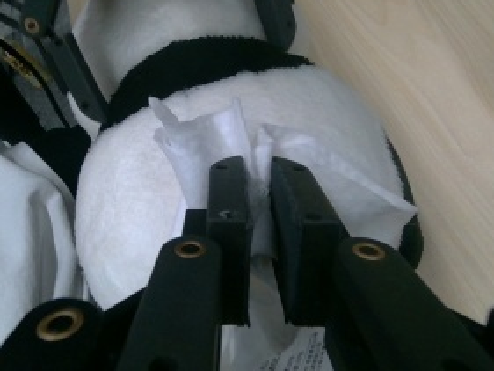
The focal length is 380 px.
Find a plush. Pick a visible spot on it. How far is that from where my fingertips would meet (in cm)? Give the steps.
Where the fingertips would meet: at (247, 182), depth ~ 11.2 cm
Plush: at (217, 97), depth ~ 14.4 cm
Ahead = object depth - fingertip depth = 14.4 - 11.2 = 3.2 cm
Right of the fingertips ~ -0.9 cm
Down from the fingertips ~ -3.0 cm
Total distance = sqrt(ahead**2 + right**2 + down**2) = sqrt(3.2**2 + (-0.9)**2 + (-3.0)**2) = 4.5 cm
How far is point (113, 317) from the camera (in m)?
0.06
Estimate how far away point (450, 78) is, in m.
0.25
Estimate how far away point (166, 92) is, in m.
0.15
